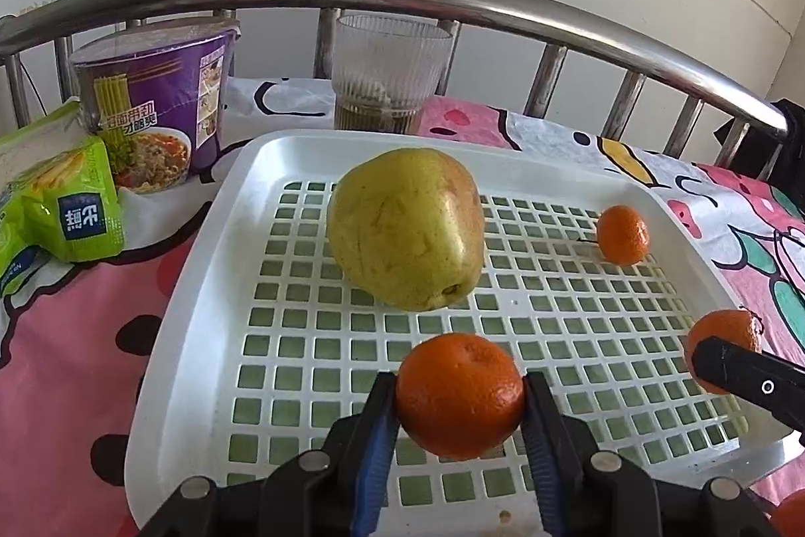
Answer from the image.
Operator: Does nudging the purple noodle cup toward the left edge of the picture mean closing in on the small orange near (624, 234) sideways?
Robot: no
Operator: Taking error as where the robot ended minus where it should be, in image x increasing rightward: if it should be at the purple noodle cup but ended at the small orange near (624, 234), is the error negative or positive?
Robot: positive
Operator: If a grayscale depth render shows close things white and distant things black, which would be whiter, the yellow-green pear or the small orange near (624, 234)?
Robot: the yellow-green pear
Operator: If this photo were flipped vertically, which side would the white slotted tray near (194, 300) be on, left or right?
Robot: left
